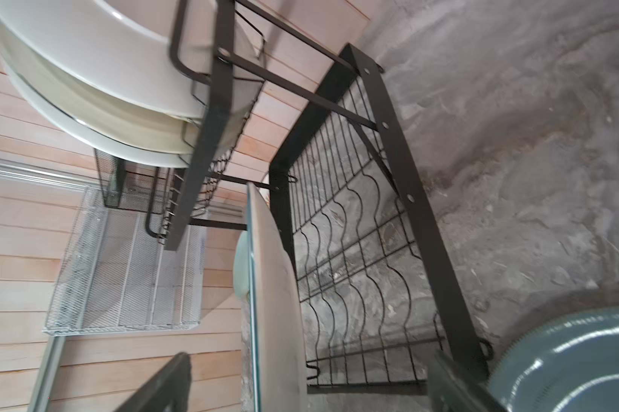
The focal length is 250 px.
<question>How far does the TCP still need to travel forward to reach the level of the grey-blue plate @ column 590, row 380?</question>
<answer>1.7 inches</answer>
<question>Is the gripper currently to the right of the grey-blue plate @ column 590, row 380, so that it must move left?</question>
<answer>no</answer>
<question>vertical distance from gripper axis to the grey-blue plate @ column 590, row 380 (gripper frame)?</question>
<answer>3.0 inches down</answer>
